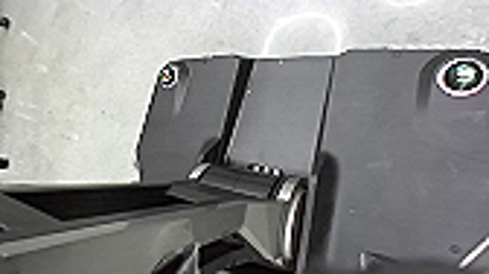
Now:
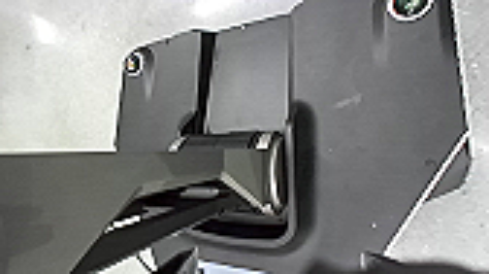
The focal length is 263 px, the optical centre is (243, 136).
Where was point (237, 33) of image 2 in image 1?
[275, 65]
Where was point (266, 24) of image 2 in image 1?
[308, 62]
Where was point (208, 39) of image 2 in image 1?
[245, 65]
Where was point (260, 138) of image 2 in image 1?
[283, 185]
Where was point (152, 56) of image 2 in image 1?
[188, 72]
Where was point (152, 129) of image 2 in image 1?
[175, 145]
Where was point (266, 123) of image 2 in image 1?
[289, 164]
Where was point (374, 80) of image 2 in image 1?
[409, 148]
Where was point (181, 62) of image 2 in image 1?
[215, 85]
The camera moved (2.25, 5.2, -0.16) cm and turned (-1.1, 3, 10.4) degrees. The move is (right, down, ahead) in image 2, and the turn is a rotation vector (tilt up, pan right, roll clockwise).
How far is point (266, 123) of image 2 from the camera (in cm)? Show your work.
Same point in image 1: (289, 164)
Lens distortion: small
Without the rotation = (289, 164) rotated by (1.1, -3, -10.4) degrees = (279, 151)
Disparity in y = 151 − 123 = 28 px
Pixels from centre = 151 − 136 = 15 px
Depth = (focal length × move down − pixels from centre × move ahead) ÷ disparity = (263 × 5.2 − 15 × (-0.16)) ÷ 28 = (1367.6 − (-2.4)) ÷ 28 = 1370 ÷ 28 = 48.9 cm
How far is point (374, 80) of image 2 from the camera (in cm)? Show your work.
Same point in image 1: (409, 148)
Lens distortion: small
Without the rotation = (409, 148) rotated by (1.1, -3, -10.4) degrees = (389, 115)
Disparity in y = 115 − 80 = 35 px
Pixels from centre = 115 − 136 = -21 px
Depth = (focal length × move down − pixels from centre × move ahead) ÷ disparity = (263 × 5.2 − (-21) × (-0.16)) ÷ 35 = (1367.6 − 3.36) ÷ 35 = 1364.24 ÷ 35 = 39.0 cm
